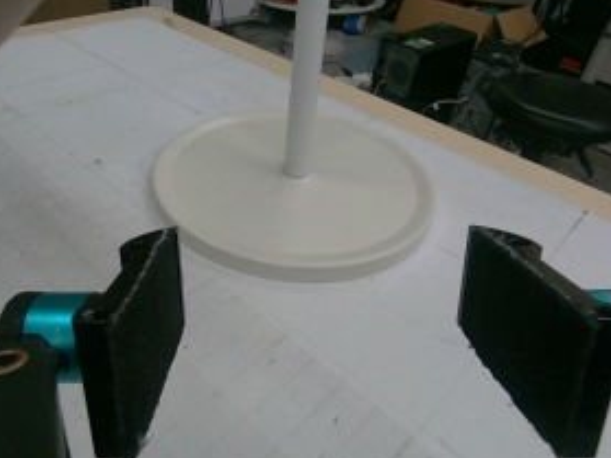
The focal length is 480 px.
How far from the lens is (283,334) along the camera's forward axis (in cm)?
25.0

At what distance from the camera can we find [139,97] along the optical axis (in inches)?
18.07

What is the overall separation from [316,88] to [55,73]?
321 millimetres

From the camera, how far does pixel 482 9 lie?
7.371 ft

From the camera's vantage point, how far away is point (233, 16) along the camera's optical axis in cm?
230.0

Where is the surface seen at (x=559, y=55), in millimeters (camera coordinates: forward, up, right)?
(2180, 757, 1109)

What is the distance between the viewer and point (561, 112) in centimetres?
106.4

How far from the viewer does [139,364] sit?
0.076 meters

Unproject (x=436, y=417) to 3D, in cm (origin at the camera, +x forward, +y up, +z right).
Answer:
(22.2, -8.7, 6.1)

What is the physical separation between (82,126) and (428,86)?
143.3cm

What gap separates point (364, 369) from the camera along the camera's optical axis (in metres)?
0.239

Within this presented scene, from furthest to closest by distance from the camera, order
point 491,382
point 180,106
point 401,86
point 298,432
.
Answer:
point 401,86 > point 180,106 > point 491,382 > point 298,432

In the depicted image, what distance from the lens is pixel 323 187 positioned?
34.4 cm

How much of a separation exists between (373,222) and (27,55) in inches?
17.44

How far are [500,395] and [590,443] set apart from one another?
17.4 cm

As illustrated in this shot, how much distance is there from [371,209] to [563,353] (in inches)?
9.92

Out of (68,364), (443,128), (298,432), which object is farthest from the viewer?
(443,128)

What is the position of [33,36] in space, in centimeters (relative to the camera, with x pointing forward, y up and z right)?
(56.0, 23.5, -33.0)

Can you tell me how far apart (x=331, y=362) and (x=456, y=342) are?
7.1cm

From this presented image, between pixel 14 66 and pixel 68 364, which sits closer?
pixel 68 364

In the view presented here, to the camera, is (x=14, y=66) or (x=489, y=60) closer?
(x=14, y=66)

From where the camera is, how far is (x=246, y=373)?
227 millimetres

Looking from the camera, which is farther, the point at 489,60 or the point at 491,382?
the point at 489,60
